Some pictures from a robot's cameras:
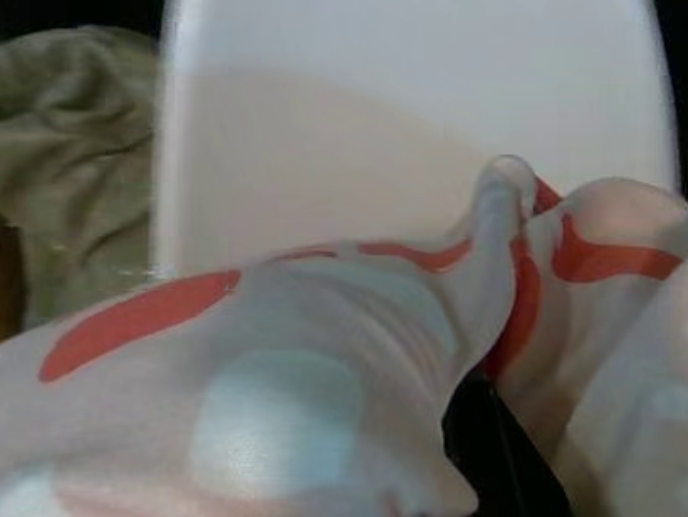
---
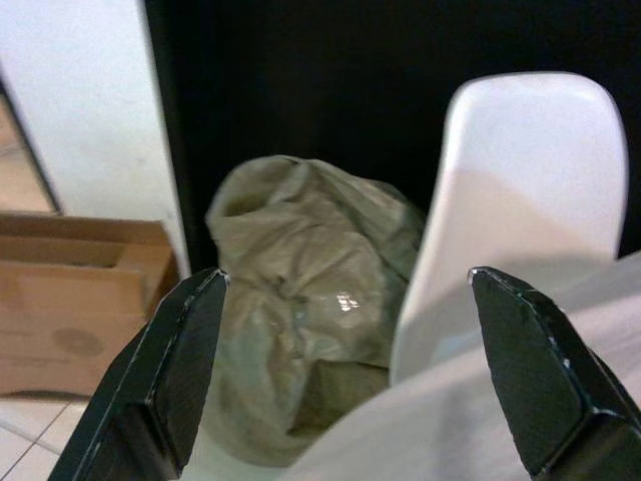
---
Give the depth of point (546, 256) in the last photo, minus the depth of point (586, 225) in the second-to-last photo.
44.7 cm
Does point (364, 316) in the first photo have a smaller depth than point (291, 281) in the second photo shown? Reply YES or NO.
YES
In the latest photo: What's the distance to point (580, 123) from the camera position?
About 52.0 cm
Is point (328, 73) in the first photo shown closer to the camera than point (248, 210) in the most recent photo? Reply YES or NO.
YES
